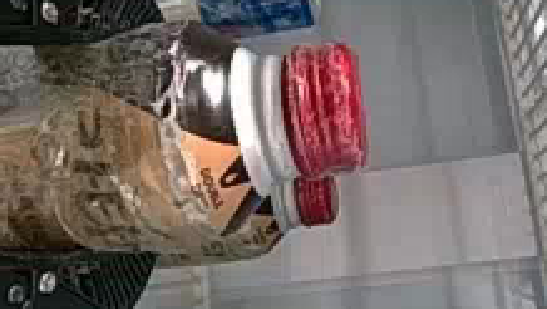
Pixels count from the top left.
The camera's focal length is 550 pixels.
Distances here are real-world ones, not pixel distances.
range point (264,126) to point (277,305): 0.369 m.
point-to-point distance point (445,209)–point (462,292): 0.070 m.
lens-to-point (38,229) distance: 0.141 m.
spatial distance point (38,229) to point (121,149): 0.036 m.
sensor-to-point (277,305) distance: 0.465 m.
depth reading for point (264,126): 0.121 m.
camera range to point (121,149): 0.123 m.
